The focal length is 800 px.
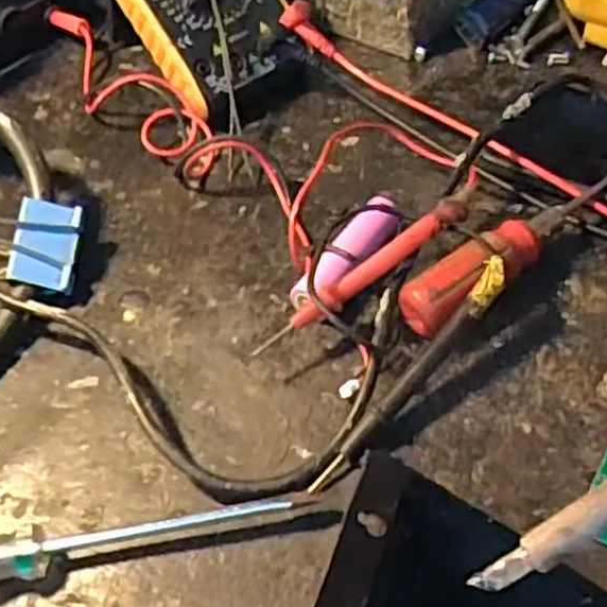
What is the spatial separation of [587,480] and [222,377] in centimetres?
14.4

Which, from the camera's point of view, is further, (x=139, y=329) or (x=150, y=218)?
(x=150, y=218)

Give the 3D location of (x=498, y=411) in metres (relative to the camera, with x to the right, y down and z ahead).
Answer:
(0.074, 0.040, 0.301)

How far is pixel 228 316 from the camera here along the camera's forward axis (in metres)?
0.348

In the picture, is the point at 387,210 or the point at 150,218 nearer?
the point at 387,210

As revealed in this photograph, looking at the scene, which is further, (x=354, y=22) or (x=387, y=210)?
(x=354, y=22)

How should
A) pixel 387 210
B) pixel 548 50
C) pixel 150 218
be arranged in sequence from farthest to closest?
pixel 548 50 → pixel 150 218 → pixel 387 210

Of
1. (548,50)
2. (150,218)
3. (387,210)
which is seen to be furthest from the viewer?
(548,50)

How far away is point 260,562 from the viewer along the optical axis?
27.4cm

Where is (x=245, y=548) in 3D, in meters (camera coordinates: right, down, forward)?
(-0.019, 0.083, 0.279)

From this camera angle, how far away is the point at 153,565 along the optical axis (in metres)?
0.278

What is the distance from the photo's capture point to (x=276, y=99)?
44.7cm

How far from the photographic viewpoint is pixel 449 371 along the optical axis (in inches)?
12.42

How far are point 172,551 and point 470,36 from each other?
335mm

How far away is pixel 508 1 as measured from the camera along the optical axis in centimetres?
47.2

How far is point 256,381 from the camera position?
1.060ft

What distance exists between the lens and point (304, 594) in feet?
0.869

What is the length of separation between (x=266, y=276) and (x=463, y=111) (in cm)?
15.5

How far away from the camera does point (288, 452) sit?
0.986ft

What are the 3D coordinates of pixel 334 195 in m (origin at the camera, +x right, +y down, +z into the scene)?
(0.016, -0.054, 0.396)

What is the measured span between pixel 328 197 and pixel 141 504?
175 millimetres

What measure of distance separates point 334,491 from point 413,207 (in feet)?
0.520

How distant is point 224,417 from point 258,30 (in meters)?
0.231
